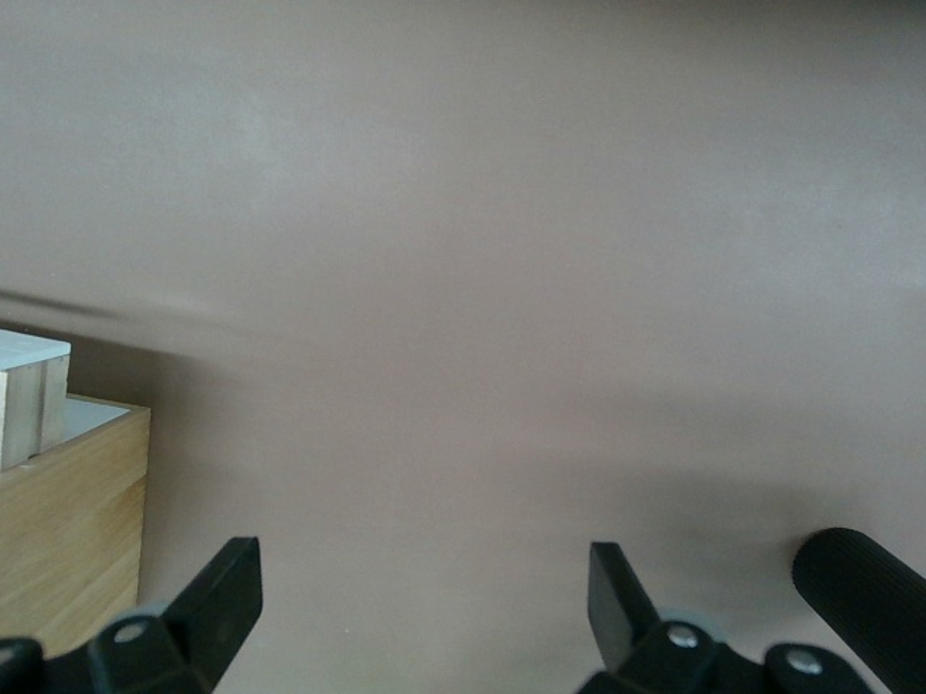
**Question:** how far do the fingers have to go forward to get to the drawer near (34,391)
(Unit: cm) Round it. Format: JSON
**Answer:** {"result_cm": 27}

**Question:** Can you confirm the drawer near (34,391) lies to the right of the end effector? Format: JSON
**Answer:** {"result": false}

